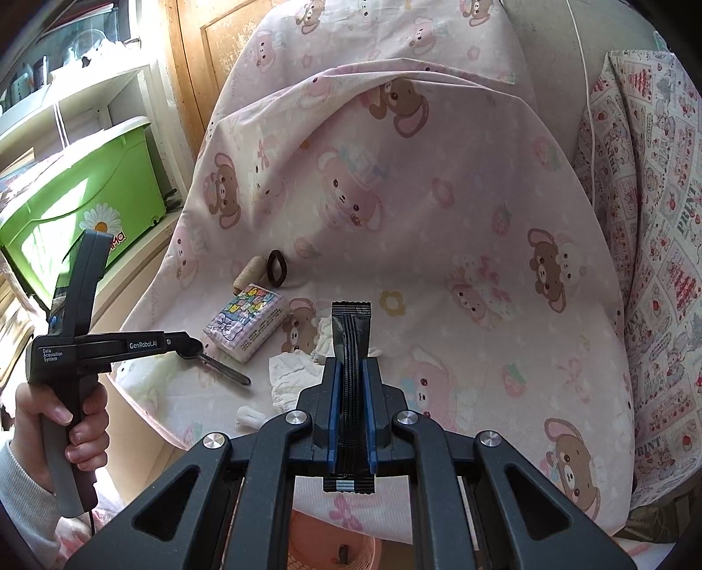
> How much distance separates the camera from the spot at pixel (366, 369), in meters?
about 0.113 m
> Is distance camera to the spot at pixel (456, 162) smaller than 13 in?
yes
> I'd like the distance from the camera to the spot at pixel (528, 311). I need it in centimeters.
about 22.6 cm
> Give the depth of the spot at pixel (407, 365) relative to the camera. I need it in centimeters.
about 20.9 cm
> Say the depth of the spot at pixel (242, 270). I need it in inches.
about 11.8 in
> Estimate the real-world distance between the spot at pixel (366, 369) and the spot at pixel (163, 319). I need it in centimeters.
about 30.9 cm
